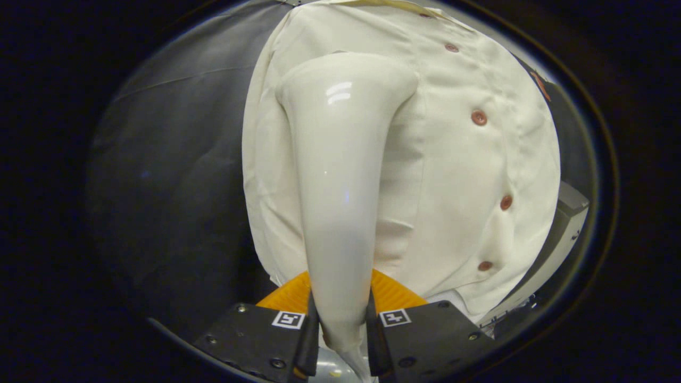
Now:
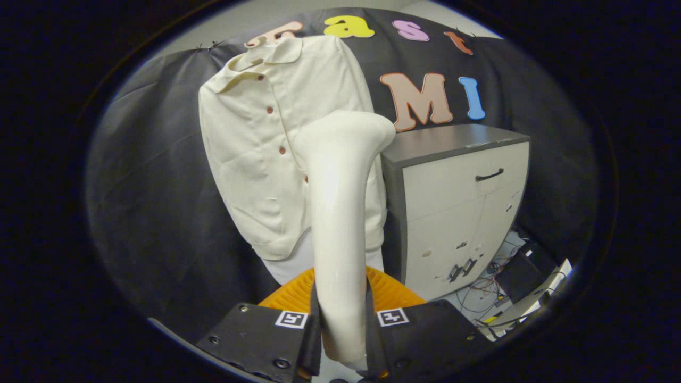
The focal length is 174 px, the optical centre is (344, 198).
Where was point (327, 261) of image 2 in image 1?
moved
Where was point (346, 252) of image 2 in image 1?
moved
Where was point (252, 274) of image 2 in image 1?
[248, 294]
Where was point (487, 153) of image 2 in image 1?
out of view
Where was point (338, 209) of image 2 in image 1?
moved
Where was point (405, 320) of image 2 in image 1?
on the gripper
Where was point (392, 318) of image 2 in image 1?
on the gripper
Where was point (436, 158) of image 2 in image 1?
out of view
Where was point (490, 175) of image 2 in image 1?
out of view
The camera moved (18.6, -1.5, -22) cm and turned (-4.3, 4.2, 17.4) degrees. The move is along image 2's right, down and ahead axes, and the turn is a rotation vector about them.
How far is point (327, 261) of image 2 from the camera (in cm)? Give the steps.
Match in image 1: it moved, so can't triangulate
Depth ≈ 9.6 cm
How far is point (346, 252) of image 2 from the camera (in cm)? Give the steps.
Match in image 1: it moved, so can't triangulate
Depth ≈ 9.6 cm
